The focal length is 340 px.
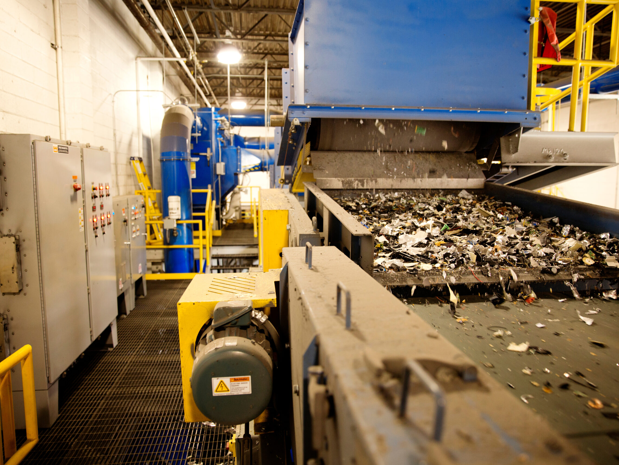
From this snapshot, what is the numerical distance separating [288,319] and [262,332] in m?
0.20

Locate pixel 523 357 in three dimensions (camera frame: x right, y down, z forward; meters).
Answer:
(0.89, 0.52, 1.42)

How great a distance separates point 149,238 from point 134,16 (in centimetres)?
469

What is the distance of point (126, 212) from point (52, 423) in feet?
9.35

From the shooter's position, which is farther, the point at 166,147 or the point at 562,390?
the point at 166,147

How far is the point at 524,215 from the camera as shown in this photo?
3.00m

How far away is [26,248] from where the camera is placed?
8.80 feet

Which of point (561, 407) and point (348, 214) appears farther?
point (348, 214)

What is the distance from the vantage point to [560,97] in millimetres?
4203

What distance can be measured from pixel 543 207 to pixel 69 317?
4.27 meters

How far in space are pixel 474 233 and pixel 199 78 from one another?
10962mm

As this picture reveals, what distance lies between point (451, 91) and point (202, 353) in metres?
2.64

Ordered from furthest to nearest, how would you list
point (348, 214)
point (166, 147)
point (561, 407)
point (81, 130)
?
point (166, 147) → point (81, 130) → point (348, 214) → point (561, 407)

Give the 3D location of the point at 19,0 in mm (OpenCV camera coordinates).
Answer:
(-3446, -2750, 4121)

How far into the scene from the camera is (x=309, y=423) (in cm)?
90

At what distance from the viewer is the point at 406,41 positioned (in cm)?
270

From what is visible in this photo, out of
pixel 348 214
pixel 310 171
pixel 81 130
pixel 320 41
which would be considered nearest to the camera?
pixel 348 214

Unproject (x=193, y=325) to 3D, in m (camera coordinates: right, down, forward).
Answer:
(-0.63, 0.51, 1.89)

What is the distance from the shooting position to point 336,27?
8.61 ft

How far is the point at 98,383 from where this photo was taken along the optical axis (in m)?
3.36

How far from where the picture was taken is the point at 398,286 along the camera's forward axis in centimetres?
191

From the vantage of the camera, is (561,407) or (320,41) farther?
(320,41)

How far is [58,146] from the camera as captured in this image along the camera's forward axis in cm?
296
